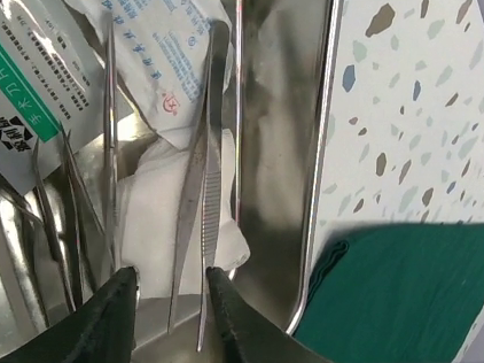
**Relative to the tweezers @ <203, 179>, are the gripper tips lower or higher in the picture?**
Lower

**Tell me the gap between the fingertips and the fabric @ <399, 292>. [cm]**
About 37.5 cm

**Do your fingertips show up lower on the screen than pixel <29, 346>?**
No

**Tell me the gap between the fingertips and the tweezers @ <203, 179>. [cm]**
About 5.0 cm

